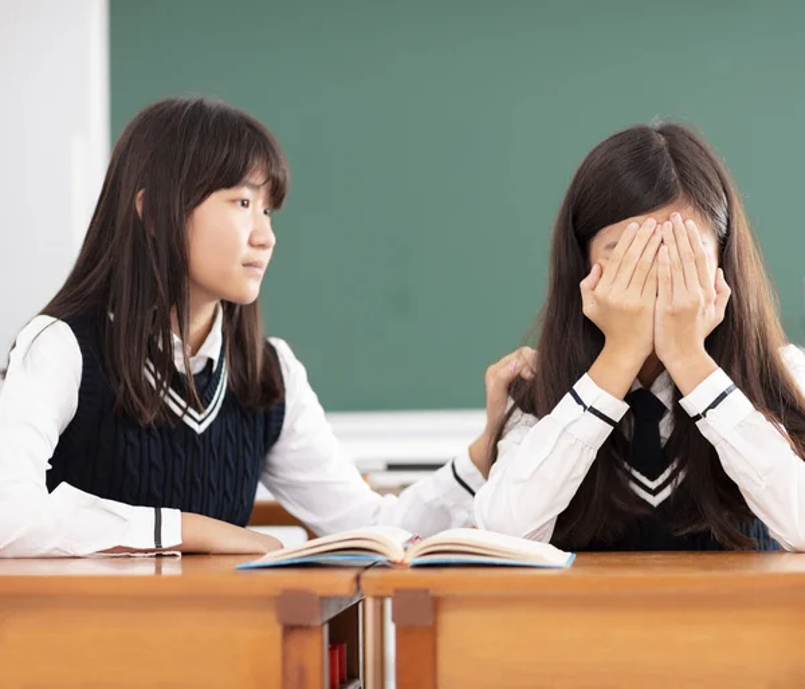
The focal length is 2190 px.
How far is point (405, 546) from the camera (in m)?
2.105
